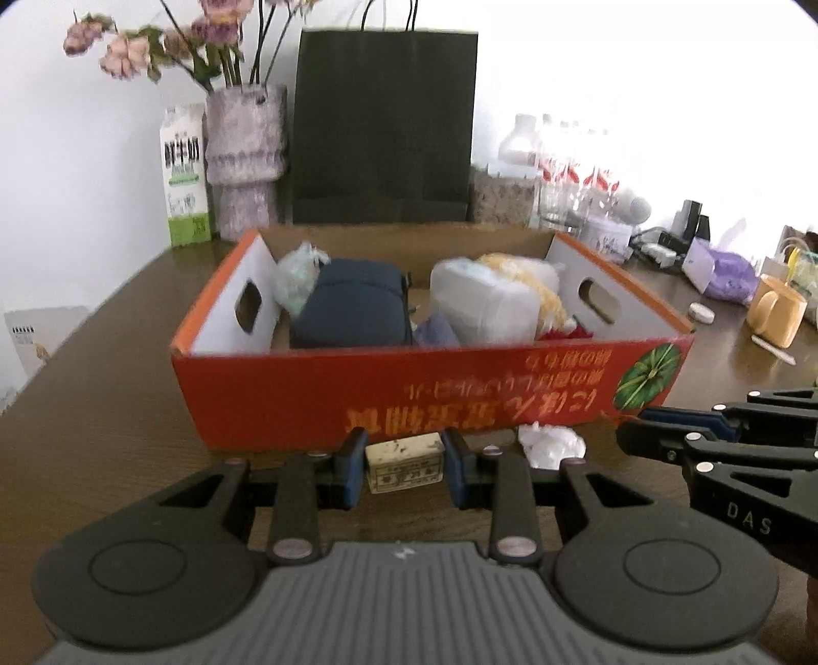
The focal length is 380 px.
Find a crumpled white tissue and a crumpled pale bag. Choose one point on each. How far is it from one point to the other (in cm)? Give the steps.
Crumpled white tissue: pixel (552, 442), depth ≈ 19.9 cm
Crumpled pale bag: pixel (296, 279), depth ≈ 30.0 cm
Gap in the image plane ≈ 20.3 cm
Depth gap = 30.0 − 19.9 = 10.1 cm
Total distance = √(gap in the image plane² + depth gap²) = √(20.3² + 10.1²) = 22.7 cm
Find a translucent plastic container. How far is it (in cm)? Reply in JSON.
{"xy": [483, 309], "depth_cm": 25.7}
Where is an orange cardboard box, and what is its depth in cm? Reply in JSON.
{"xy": [317, 388], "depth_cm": 18.1}
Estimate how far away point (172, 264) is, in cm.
46.4
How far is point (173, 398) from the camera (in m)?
0.24
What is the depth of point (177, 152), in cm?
45.7
